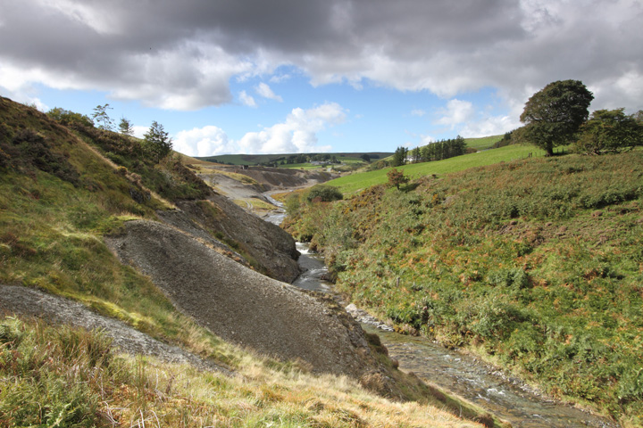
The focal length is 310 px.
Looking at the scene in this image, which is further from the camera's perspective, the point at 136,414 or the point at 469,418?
the point at 469,418

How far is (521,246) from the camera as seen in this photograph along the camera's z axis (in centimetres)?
2430

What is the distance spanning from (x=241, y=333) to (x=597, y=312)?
19.3m

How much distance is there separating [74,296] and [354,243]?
30.4 meters

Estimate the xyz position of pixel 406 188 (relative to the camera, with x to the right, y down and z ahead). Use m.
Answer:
(12.59, -3.76, 46.31)

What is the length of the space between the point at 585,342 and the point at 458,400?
24.3 ft

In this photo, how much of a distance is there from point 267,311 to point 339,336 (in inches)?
153

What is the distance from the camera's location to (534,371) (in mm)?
16547

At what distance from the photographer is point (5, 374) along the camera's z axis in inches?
185

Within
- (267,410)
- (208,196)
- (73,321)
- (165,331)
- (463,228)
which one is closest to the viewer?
(267,410)

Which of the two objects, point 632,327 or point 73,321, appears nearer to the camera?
point 73,321

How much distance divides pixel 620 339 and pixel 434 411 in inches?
472

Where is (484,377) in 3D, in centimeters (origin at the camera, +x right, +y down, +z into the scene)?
(902, 907, 1738)

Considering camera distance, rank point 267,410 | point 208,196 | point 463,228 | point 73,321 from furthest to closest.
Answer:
point 208,196
point 463,228
point 73,321
point 267,410

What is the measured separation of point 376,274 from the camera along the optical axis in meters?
29.9

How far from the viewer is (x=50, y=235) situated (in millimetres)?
13359

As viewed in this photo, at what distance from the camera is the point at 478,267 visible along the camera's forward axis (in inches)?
969

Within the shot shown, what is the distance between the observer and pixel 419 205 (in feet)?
124

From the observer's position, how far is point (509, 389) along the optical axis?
16281mm

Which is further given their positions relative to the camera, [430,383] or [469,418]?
[430,383]

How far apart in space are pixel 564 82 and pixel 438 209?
27.1m

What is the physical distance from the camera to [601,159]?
106 ft

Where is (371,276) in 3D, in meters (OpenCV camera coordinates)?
(4.71, 5.98, 29.80)
